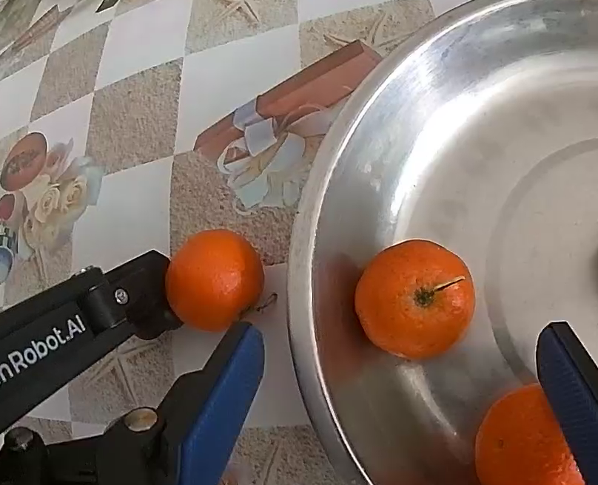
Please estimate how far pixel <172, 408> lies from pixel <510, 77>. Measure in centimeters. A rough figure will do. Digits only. 16
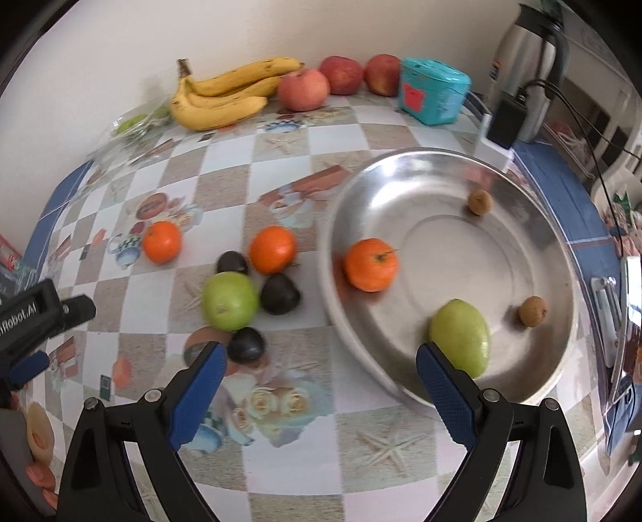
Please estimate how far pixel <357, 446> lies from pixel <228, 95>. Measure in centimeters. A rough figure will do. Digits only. 48
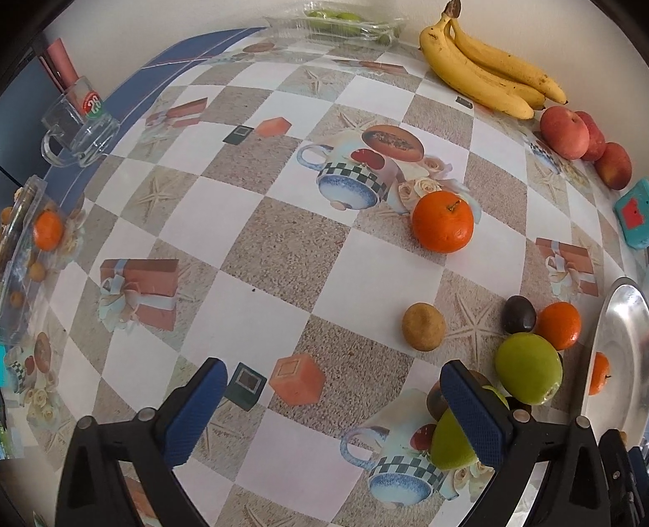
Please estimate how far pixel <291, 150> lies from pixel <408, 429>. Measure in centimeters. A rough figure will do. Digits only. 21
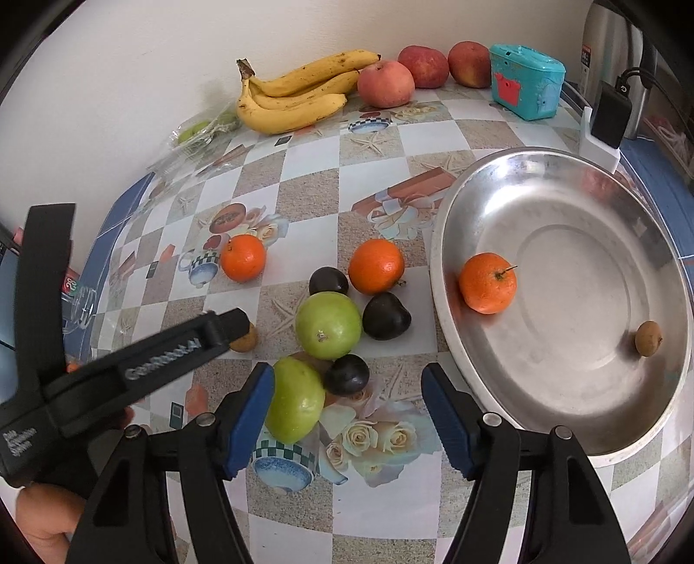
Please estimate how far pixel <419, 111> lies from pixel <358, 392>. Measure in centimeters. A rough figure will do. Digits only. 31
